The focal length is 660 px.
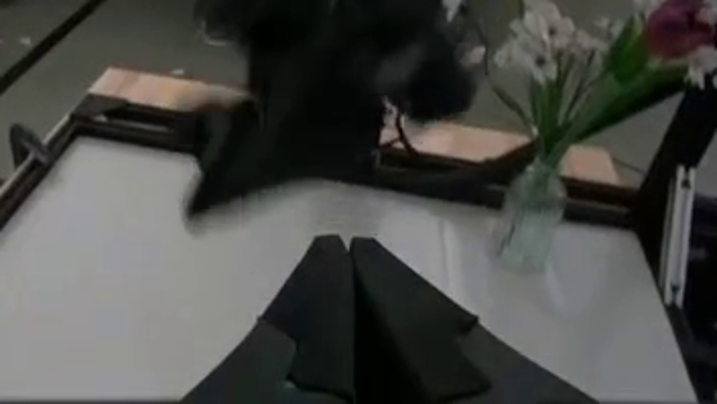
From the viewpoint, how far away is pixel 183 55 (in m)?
2.813

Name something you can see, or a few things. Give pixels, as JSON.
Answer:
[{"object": "small clear glass vase", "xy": [527, 218]}]

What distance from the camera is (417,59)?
0.938 feet

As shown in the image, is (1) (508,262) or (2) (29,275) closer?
(2) (29,275)

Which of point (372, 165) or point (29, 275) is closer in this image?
point (29, 275)

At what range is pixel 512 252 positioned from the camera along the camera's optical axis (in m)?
0.766

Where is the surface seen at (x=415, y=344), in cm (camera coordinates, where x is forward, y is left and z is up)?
(7.3, -0.6, -1.5)

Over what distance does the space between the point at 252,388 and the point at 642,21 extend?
0.567 meters

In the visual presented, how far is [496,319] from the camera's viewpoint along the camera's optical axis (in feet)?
2.300

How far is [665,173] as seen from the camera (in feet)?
2.614

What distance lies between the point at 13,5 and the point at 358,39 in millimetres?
3313

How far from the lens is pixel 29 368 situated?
572 millimetres

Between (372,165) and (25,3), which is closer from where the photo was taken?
(372,165)

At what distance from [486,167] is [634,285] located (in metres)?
0.210

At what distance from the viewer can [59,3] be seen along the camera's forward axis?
3.061m

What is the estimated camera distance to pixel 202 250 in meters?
0.715

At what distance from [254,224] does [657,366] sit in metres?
0.440

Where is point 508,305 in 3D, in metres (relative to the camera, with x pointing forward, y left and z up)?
(0.719, -0.156, -0.108)
